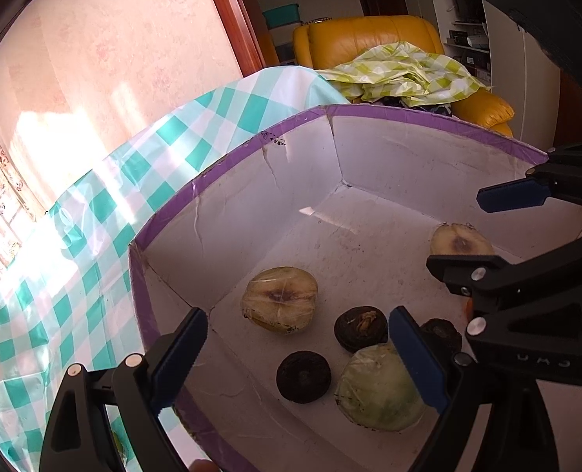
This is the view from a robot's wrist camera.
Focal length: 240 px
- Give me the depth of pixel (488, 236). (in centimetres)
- 18.9 centimeters
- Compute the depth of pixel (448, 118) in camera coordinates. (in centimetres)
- 16.0 centimeters
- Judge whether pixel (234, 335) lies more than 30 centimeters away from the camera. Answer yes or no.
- no
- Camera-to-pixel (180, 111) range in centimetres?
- 45.5 centimeters
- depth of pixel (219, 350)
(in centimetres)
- 17.4 centimeters
